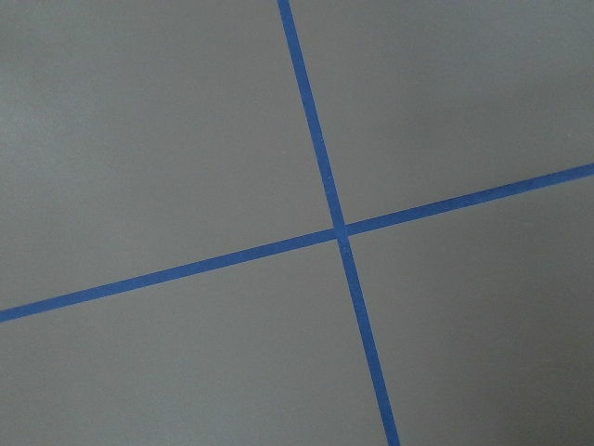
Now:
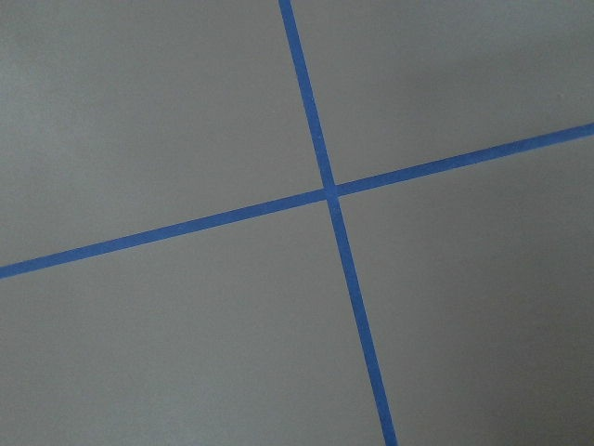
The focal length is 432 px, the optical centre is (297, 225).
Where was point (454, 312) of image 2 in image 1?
[465, 350]
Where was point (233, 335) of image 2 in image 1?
[246, 374]
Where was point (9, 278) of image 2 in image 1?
[25, 317]
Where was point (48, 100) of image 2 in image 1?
[62, 142]
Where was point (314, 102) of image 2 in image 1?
[324, 143]
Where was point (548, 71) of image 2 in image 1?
[556, 110]
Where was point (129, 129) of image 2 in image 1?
[142, 170]
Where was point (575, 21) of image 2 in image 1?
[582, 61]
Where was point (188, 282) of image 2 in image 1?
[201, 321]
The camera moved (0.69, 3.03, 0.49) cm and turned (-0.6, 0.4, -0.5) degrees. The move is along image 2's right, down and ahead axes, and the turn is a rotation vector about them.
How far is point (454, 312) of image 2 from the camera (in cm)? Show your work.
Match in image 1: (465, 350)
Lens distortion: small
With the camera's turn undone = (465, 350) rotated by (0.6, -0.4, 0.5) degrees = (460, 346)
Disparity in y = 346 - 312 = 34 px
Pixels from centre = 346 - 225 = 121 px
Depth = (focal length · move down - pixels from centre · move ahead) / disparity = (432 · 3.03 - 121 · 0.49) / 34 = (1308.96 - 59.29) / 34 = 1249.67 / 34 = 36.8 cm
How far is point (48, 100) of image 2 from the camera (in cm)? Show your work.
Match in image 1: (62, 142)
Lens distortion: small
With the camera's turn undone = (62, 142) rotated by (0.6, -0.4, 0.5) degrees = (58, 135)
Disparity in y = 135 - 100 = 35 px
Pixels from centre = 135 - 225 = -90 px
Depth = (focal length · move down - pixels from centre · move ahead) / disparity = (432 · 3.03 - (-90) · 0.49) / 35 = (1308.96 - (-44.1)) / 35 = 1353.06 / 35 = 38.7 cm
